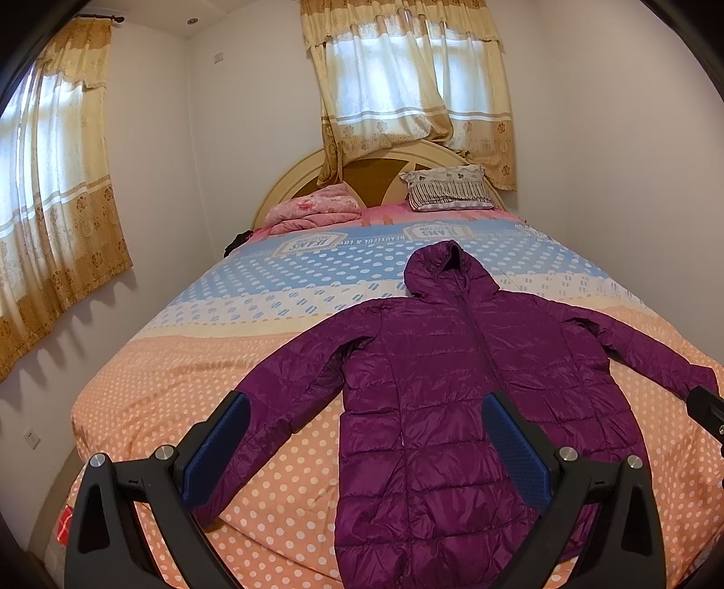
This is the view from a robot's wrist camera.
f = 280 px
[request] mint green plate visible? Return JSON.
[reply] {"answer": false}
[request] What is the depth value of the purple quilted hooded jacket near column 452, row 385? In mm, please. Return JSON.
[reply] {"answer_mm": 375}
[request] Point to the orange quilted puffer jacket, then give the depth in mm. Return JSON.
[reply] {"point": null, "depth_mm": null}
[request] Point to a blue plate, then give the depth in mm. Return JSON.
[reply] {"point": null, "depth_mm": null}
